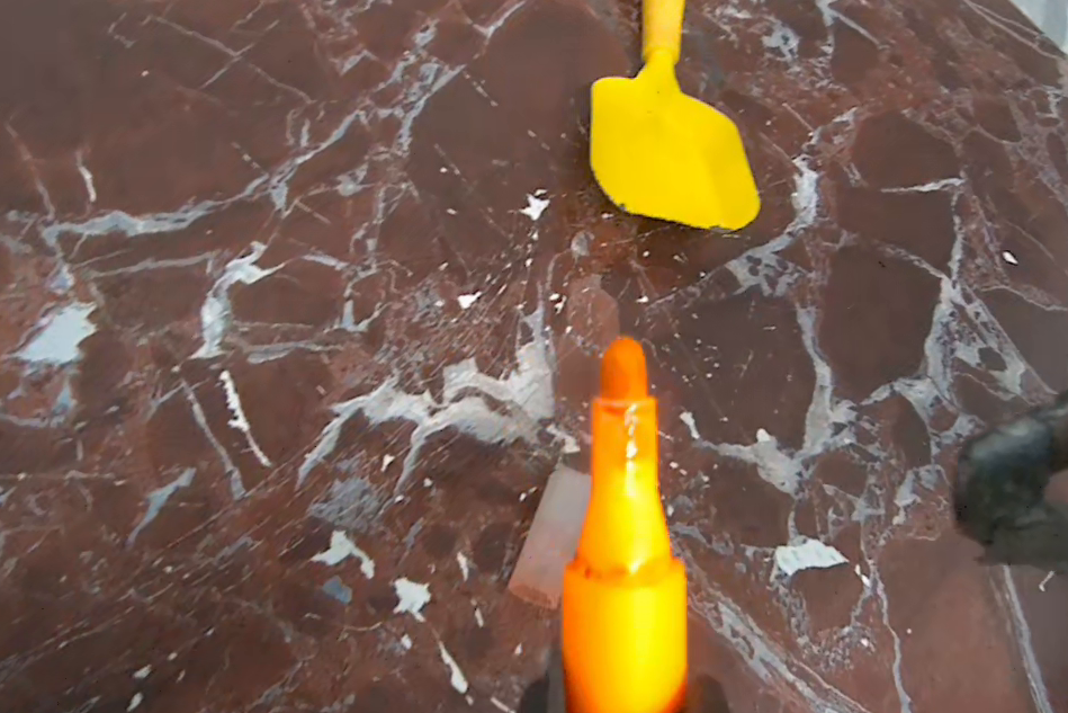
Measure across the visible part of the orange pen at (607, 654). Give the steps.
Physical size ≈ 1.4 cm
Edge pixels: (563, 654), (685, 654)
Size in the image = 685 - 563 = 122 px
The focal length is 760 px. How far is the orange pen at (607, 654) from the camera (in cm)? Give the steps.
Distance from the camera = focal length × physical size / size in the image = 760 × 1.4 / 122 = 8.7 cm
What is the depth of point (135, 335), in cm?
22.8
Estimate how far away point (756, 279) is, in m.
0.319
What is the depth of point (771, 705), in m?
0.234
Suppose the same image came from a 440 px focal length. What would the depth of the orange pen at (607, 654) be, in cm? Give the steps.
Distance from the camera = focal length × physical size / size in the image = 440 × 1.4 / 122 = 5.0 cm
